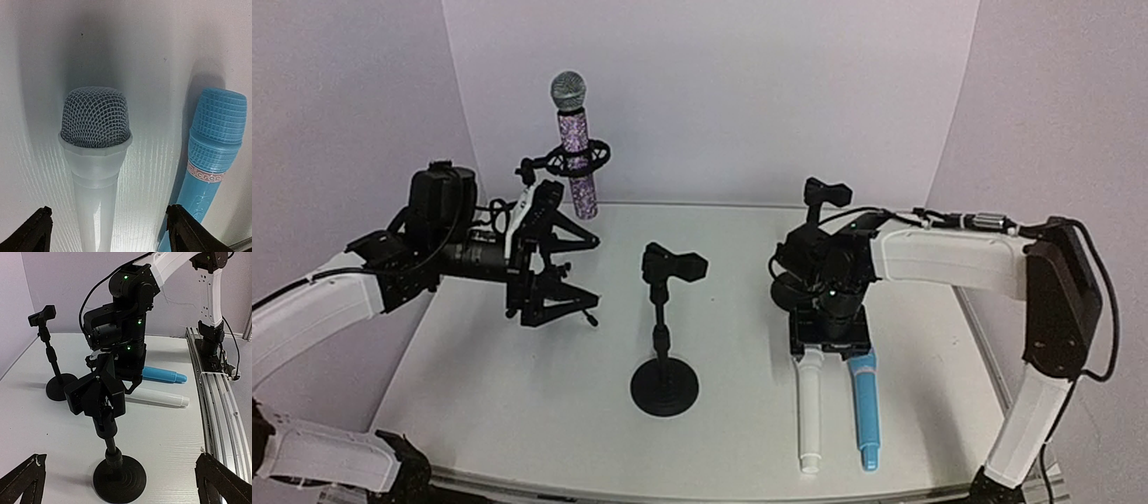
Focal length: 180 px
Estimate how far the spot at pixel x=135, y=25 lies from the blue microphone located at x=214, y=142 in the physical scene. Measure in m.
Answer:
0.10
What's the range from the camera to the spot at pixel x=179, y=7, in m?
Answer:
0.12
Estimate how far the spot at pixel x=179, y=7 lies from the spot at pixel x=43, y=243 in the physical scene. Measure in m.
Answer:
0.19
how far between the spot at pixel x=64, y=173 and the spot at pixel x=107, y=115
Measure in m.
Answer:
0.09
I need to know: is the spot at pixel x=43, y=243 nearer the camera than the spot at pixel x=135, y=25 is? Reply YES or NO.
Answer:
YES
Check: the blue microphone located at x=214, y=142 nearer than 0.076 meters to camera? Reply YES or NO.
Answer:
NO
